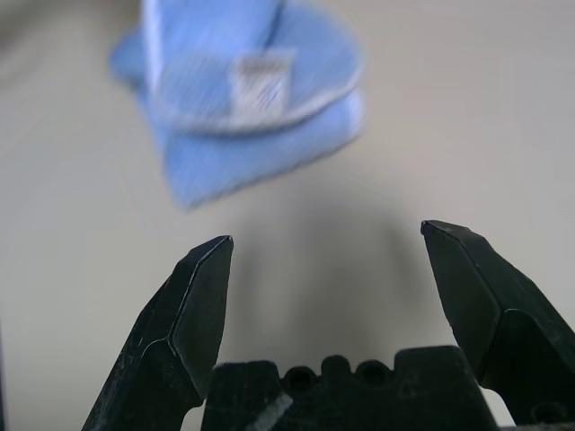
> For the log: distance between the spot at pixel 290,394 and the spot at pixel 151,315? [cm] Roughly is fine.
~4 cm
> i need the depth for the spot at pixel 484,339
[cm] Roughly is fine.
The depth is 8 cm.
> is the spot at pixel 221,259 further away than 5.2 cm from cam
yes
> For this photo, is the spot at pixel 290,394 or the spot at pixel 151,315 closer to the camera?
The nearer one is the spot at pixel 290,394.
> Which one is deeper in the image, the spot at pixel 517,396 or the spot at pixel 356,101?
My answer is the spot at pixel 356,101.
